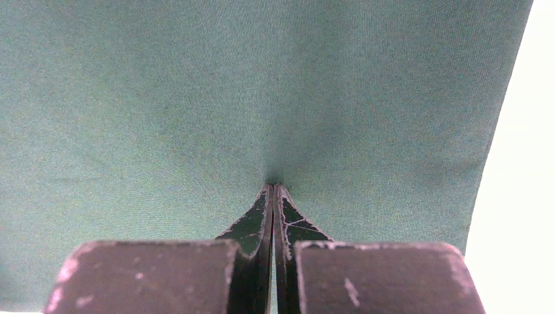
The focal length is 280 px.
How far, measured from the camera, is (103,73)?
0.417ft

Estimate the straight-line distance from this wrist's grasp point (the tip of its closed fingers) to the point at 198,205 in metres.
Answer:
0.046

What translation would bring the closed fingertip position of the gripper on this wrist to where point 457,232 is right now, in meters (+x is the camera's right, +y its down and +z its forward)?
(0.099, 0.023, 0.001)

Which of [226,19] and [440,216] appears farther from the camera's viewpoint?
[440,216]

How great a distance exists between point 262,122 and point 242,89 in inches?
0.68

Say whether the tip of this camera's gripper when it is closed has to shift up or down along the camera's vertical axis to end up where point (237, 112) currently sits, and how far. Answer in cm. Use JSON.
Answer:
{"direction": "up", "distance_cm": 3.8}

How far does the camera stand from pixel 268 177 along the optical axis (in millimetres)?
146

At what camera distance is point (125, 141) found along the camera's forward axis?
0.145m

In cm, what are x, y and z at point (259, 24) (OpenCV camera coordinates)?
(-0.6, -5.2, 10.9)

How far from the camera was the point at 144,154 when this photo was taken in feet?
0.486

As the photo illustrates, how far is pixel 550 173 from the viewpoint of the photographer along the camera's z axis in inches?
5.11

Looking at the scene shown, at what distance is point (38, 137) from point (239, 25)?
124mm

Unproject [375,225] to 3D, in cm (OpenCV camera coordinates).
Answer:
(5.3, 3.6, 15.0)

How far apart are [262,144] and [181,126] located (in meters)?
0.040

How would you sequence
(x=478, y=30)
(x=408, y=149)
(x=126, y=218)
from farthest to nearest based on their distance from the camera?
(x=126, y=218), (x=408, y=149), (x=478, y=30)

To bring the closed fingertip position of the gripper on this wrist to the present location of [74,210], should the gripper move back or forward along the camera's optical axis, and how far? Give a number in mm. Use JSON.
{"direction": "forward", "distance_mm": 25}

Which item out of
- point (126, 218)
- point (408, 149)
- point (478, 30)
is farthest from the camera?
point (126, 218)

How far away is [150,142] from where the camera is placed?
144 mm

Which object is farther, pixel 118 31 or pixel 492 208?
pixel 492 208

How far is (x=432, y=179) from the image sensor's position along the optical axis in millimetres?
134

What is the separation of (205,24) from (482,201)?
0.510 ft

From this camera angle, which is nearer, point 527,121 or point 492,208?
point 527,121

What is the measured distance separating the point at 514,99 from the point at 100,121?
18.6 centimetres

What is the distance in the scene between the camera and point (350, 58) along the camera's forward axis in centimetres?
11.3

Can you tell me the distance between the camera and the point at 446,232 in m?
0.150

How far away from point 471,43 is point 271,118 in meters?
0.083

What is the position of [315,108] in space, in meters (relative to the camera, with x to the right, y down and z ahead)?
(0.017, -0.022, 0.125)
